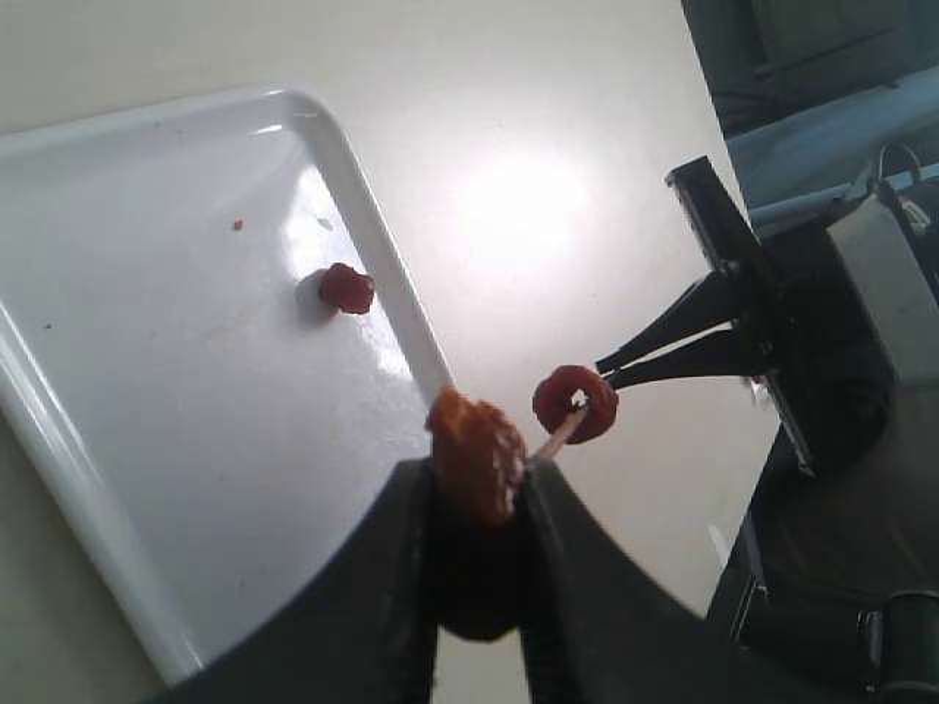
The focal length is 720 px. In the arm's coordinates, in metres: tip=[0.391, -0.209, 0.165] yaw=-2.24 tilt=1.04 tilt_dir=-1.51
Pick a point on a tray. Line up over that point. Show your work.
Tray: pixel (88, 483)
Going straight down, the gripper lands at: (12, 507)
Gap right in the picture ≈ 0.022 m
Gap up in the picture ≈ 0.008 m
Picture right, in the arm's axes = (cos(yaw), sin(yaw)) = (cos(-2.24), sin(-2.24)) = (-0.620, -0.784)
Picture up, in the arm's axes = (-sin(yaw), cos(yaw)) = (0.784, -0.620)
Move = gap right × picture right + gap up × picture up = 0.022 × (-0.620, -0.784) + 0.008 × (0.784, -0.620) = (-0.007, -0.022) m
Goal = tip + move = (0.391, -0.209) + (-0.007, -0.022) = (0.384, -0.231) m
Length of the move = √((-0.007)² + (-0.022)²) = 0.023 m
Already lined up (within 0.02 m)? 0.023 ≥ 0.02, so no
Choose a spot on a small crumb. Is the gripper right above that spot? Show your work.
Small crumb: pixel (236, 223)
Going straight down, the gripper lands at: (12, 507)
Gap right in the picture ≈ 0.070 m
Gap up in the picture ≈ 0.118 m
Picture right, in the arm's axes = (cos(yaw), sin(yaw)) = (cos(-2.24), sin(-2.24)) = (-0.620, -0.784)
Picture up, in the arm's axes = (-sin(yaw), cos(yaw)) = (0.784, -0.620)
Move = gap right × picture right + gap up × picture up = 0.070 × (-0.620, -0.784) + 0.118 × (0.784, -0.620) = (0.049, -0.128) m
Goal = tip + move = (0.391, -0.209) + (0.049, -0.128) = (0.440, -0.337) m
Length of the move = √(0.049² + (-0.128)²) = 0.137 m
Lined up (within 0.02 m)? 0.137 ≥ 0.02, so no
